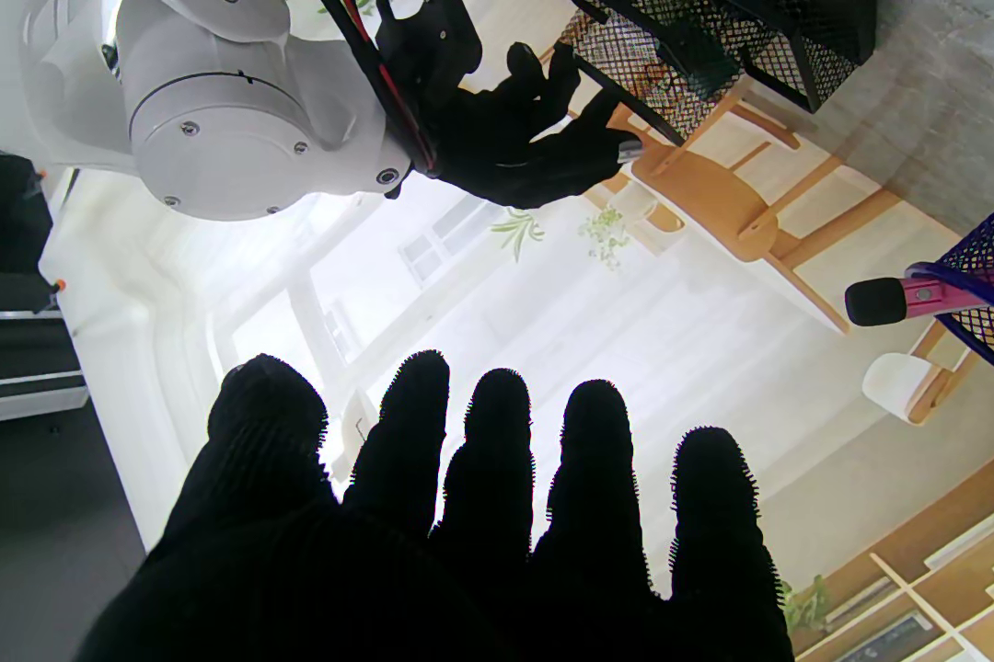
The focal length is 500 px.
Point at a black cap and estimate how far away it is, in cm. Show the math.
Position in the image: (877, 304)
Edges: (872, 279), (879, 324)
Size in the image = sqrt((879 - 872)^2 + (324 - 279)^2) = 46 px
Actual size: about 1.7 cm
Depth = focal length * actual size / size in the image = 500 * 1.7 / 46 = 18.5 cm
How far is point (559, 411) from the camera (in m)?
0.511
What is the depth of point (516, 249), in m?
0.590
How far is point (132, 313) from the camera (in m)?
0.982
